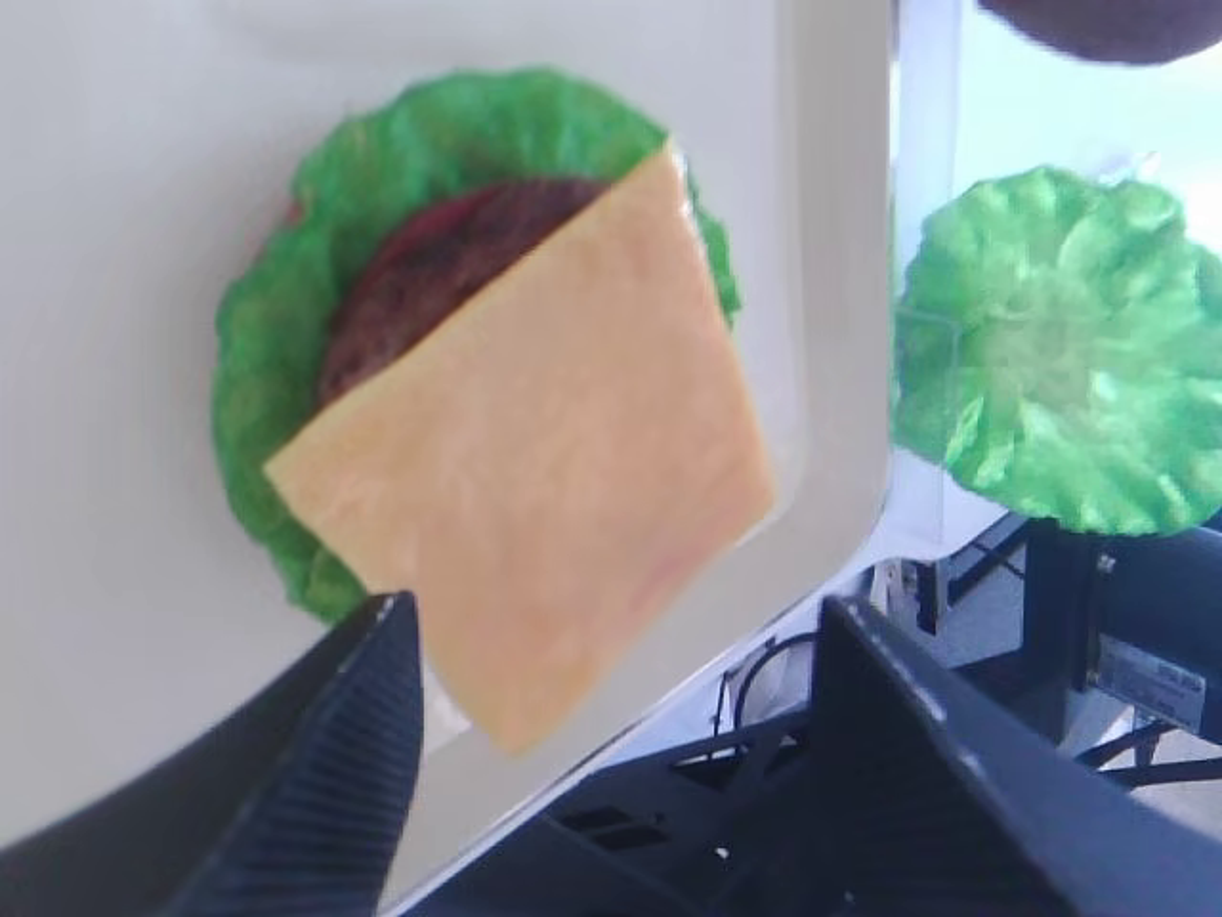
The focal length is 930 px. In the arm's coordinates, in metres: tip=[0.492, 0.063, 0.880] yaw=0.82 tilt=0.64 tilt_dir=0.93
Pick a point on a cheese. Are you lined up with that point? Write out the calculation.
Cheese: at (545, 449)
Where the gripper would land, going straight down: (447, 515)
Offset right in the picture ≈ 0.019 m
Offset up in the picture ≈ 0.008 m
Picture right, in the arm's axes = (cos(yaw), sin(yaw)) = (cos(0.82), sin(0.82)) = (0.682, 0.731)
Picture up, in the arm's axes = (-sin(yaw), cos(yaw)) = (-0.731, 0.682)
Move = offset right × picture right + offset up × picture up = 0.019 × (0.682, 0.731) + 0.008 × (-0.731, 0.682) = (0.007, 0.019) m
Target = tip + move = (0.492, 0.063) + (0.007, 0.019) = (0.499, 0.082) m
Distance to move = √(0.007² + 0.019²) = 0.02025 m
Lined up (within 0.02 m)? 0.02025 ≥ 0.02, so no
